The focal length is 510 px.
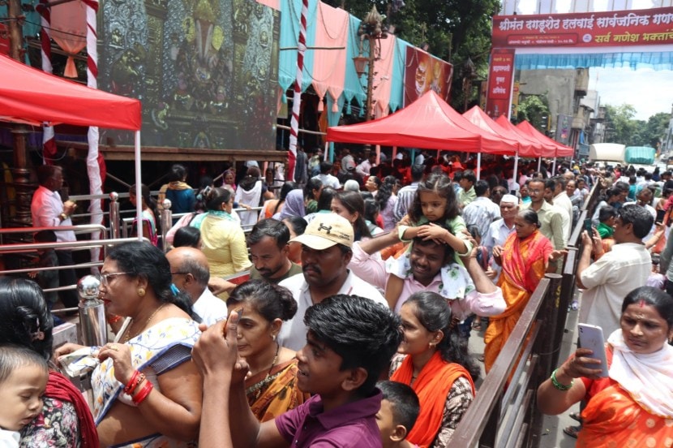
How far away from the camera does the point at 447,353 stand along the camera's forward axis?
7.54 feet

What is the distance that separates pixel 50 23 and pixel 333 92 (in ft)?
28.2

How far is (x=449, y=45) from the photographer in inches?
869

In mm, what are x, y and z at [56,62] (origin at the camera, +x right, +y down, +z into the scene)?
(-4549, -2627, 8227)

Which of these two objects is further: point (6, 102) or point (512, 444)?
point (6, 102)

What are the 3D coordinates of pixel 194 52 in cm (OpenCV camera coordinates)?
(-241, -290, 856)

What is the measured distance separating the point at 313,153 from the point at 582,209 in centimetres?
715

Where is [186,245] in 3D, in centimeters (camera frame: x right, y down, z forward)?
(-109, 16, 369)

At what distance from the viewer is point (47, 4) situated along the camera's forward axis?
6.27 m

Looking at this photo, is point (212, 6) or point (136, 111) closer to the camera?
point (136, 111)

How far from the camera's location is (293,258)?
325 centimetres

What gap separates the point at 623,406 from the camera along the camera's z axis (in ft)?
7.23

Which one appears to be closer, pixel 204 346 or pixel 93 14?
pixel 204 346

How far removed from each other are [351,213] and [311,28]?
10532mm

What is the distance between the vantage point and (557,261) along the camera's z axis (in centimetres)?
410

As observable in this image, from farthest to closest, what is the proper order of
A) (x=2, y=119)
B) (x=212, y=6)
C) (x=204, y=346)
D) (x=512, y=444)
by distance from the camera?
(x=212, y=6) → (x=2, y=119) → (x=512, y=444) → (x=204, y=346)

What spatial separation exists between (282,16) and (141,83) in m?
5.28

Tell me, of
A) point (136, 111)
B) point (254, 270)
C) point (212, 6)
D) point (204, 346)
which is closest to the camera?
point (204, 346)

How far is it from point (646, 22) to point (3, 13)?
18220 mm

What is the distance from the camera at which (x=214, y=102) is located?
358 inches

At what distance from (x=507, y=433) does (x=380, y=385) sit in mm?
1040

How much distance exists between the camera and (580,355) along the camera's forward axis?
2.13 meters

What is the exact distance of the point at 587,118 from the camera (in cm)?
6359
